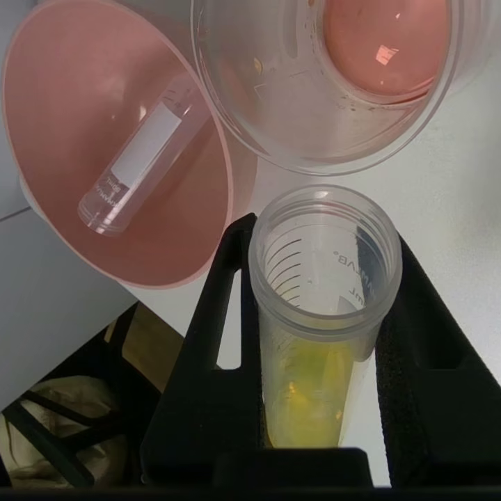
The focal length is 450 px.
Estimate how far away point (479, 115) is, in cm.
21.2
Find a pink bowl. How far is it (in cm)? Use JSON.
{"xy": [93, 63], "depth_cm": 25.2}
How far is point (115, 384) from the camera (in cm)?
104.5
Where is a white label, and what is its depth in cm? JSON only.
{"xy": [130, 168], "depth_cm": 24.9}
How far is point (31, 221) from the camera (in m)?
0.438
